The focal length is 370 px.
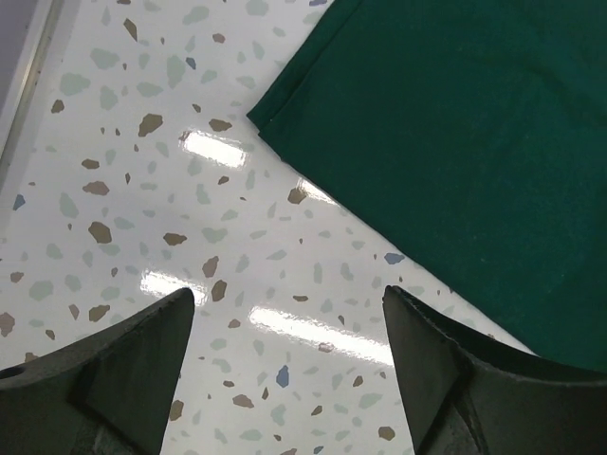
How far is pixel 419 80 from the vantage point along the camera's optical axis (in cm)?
34.0

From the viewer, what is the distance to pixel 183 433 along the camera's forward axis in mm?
341

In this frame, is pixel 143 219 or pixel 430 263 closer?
pixel 143 219

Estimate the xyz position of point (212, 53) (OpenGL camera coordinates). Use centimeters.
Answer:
(-8.3, 15.2, -31.5)

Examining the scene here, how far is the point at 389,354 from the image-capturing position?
0.36 m

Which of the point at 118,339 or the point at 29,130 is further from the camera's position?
the point at 29,130

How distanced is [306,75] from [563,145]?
0.26 m

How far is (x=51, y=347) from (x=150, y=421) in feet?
0.93

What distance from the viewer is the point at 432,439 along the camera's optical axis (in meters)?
0.10

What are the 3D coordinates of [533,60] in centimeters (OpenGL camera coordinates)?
(21.6, 16.5, -35.3)

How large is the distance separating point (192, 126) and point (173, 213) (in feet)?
0.25

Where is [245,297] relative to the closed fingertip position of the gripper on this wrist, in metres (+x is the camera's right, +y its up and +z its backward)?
(-0.051, -0.036, -0.189)

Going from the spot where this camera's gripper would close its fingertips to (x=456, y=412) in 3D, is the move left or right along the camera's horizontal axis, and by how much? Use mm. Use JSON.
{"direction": "right", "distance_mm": 41}

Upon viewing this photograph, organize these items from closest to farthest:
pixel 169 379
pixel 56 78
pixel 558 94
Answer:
pixel 169 379
pixel 56 78
pixel 558 94

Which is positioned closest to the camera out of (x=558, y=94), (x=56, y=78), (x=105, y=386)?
(x=105, y=386)

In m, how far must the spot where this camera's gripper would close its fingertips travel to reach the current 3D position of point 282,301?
0.20

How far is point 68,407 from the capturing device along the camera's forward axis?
0.07m

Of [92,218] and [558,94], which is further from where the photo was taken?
[558,94]

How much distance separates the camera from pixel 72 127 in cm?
30.5

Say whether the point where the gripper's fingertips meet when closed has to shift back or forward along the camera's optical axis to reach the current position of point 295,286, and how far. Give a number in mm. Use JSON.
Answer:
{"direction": "forward", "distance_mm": 195}

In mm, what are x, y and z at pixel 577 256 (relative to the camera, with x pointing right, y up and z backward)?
(276, -27, -377)

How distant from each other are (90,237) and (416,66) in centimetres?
32.8

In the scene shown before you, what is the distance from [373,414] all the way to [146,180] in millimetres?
308

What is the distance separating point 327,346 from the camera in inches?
13.87

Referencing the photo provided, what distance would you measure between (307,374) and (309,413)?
0.130ft

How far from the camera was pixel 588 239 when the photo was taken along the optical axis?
14.84 inches

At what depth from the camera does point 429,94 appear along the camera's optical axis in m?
0.34
